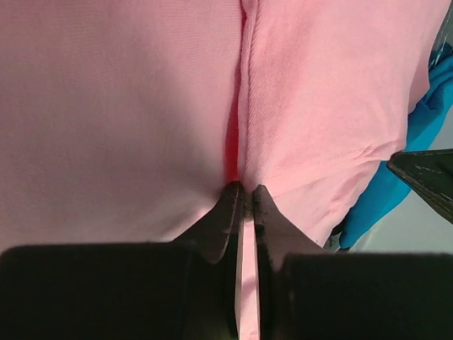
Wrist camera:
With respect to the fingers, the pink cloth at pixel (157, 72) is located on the left.
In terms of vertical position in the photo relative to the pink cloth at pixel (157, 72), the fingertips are further down.
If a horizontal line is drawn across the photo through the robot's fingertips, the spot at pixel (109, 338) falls below it.
